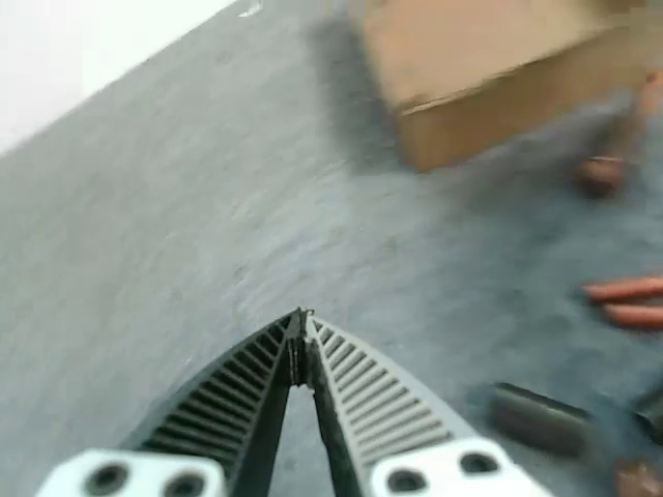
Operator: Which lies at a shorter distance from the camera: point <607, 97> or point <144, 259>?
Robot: Weighing point <607, 97> against point <144, 259> for camera distance, the nearer is point <607, 97>.
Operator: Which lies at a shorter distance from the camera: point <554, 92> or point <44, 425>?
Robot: Weighing point <554, 92> against point <44, 425> for camera distance, the nearer is point <554, 92>.
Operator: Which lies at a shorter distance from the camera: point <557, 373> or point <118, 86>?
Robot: Weighing point <557, 373> against point <118, 86> for camera distance, the nearer is point <557, 373>.
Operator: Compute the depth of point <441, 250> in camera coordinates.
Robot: From the viewpoint of this photo, point <441, 250> is 233 millimeters away.
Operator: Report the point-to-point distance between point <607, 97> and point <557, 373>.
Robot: In the real scene, point <607, 97> and point <557, 373> are separated by 144 millimeters, point to point.
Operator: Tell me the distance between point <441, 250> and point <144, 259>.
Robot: A string stretched from point <441, 250> to point <144, 259> would measure 191 millimeters.
